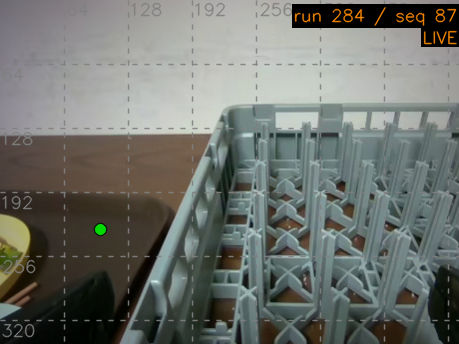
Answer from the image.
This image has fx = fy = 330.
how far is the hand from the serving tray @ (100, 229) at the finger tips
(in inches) It measures 13.5 in.
